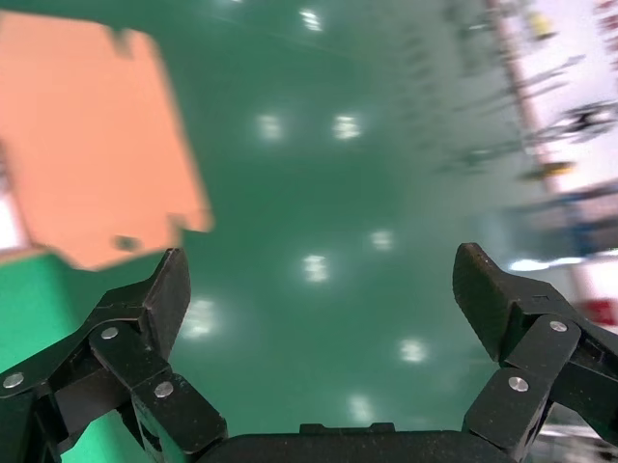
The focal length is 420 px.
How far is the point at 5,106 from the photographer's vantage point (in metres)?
0.46

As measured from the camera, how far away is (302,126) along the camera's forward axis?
0.88m

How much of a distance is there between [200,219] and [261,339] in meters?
0.21

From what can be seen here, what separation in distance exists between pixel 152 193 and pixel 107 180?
0.06 metres

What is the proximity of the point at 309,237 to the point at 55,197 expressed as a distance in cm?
44.6

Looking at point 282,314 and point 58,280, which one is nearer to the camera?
point 58,280

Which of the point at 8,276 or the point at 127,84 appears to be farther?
the point at 127,84

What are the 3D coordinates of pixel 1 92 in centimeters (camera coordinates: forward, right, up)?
(46.1, -34.8, 15.8)

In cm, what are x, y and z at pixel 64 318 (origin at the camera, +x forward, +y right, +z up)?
(47.9, -28.7, -10.2)

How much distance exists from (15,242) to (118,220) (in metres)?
0.11

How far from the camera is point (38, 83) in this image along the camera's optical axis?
488 millimetres

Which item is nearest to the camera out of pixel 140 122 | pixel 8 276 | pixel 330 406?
pixel 8 276

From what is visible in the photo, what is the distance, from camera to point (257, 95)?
0.79 meters

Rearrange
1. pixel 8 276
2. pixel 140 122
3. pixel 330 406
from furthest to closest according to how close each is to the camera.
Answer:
pixel 330 406, pixel 140 122, pixel 8 276

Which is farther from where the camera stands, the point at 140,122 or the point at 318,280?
the point at 318,280

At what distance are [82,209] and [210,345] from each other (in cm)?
24.9

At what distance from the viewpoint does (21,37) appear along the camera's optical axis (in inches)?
19.18

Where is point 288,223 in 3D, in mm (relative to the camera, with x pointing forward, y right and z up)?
(769, -38, 15)

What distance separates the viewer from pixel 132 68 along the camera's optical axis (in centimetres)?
59.2

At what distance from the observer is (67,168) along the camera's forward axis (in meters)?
0.49

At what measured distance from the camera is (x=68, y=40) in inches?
20.73

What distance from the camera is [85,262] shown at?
1.592 ft

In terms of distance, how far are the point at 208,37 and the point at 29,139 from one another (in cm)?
38.4
